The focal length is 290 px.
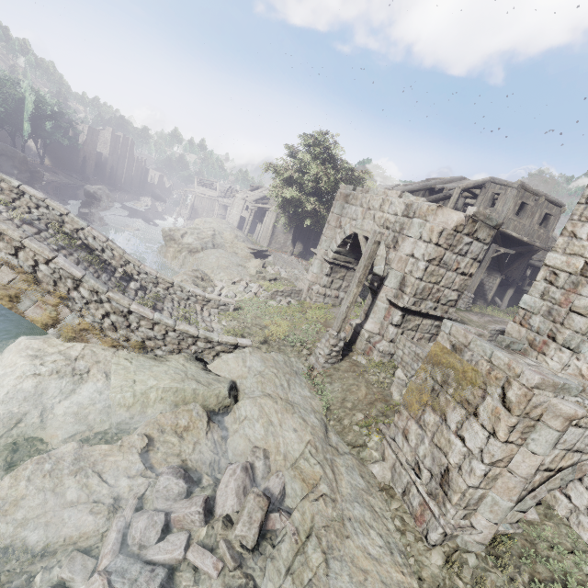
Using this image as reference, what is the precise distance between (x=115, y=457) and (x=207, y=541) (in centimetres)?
245

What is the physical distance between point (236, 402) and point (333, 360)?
3.67 meters

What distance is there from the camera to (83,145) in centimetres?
6009

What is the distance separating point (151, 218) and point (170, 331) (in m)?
50.4

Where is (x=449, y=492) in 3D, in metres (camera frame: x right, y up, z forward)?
(2.79, -3.56, 5.26)

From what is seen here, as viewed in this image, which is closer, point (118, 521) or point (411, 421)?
point (118, 521)

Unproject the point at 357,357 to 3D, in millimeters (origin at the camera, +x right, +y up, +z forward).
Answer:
(2280, -2280, 10500)

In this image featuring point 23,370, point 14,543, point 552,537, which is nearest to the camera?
point 14,543

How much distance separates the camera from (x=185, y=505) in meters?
5.28

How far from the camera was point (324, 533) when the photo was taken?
5129 millimetres

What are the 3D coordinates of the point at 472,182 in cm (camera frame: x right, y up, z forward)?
(1237, 772, 2034)

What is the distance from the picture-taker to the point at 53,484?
5227mm

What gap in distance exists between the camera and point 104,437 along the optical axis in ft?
22.7

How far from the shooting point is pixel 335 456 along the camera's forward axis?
276 inches

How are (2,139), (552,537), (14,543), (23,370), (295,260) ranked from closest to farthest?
(14,543)
(552,537)
(23,370)
(295,260)
(2,139)

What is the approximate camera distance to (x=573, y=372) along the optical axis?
612 centimetres

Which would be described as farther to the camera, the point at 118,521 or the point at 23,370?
the point at 23,370

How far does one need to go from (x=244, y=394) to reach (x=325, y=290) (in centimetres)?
840

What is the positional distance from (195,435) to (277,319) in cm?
729

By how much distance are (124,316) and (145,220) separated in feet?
151

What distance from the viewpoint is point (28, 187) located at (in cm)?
988

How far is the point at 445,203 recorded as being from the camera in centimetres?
2827

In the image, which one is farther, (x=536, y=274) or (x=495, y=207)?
(x=536, y=274)
